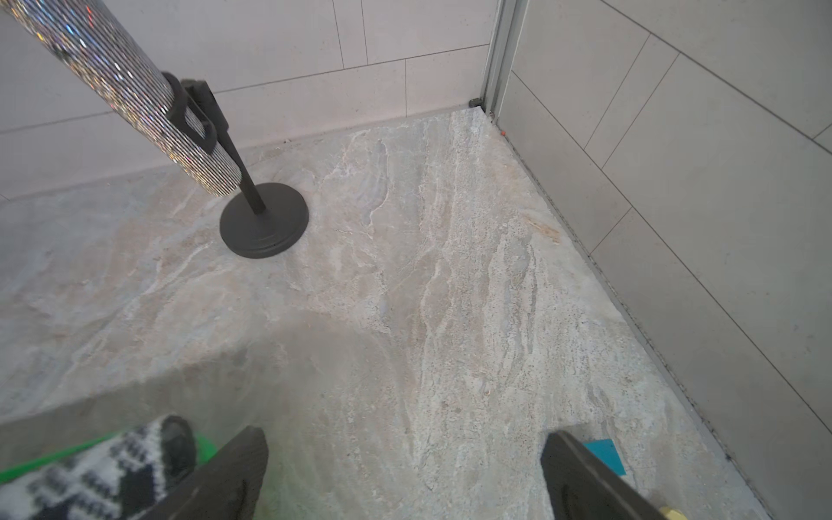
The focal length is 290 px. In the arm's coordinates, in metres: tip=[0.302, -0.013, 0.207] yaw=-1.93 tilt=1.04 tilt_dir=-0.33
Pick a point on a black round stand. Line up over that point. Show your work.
Black round stand: pixel (266, 224)
Going straight down, the gripper lands at: (420, 455)
Gap right in the picture ≈ -0.196 m
Gap up in the picture ≈ 0.237 m
Picture right, in the arm's axes = (cos(yaw), sin(yaw)) = (cos(-1.93), sin(-1.93)) = (-0.352, -0.936)
Picture up, in the arm's axes = (-sin(yaw), cos(yaw)) = (0.936, -0.352)
Move = gap right × picture right + gap up × picture up = -0.196 × (-0.352, -0.936) + 0.237 × (0.936, -0.352) = (0.291, 0.100) m
Target = tip + move = (0.302, -0.013) + (0.291, 0.100) = (0.593, 0.087) m
Distance to move = √(0.291² + 0.100²) = 0.308 m
Lined up before the move (within 0.02 m)? 0.308 ≥ 0.02, so no
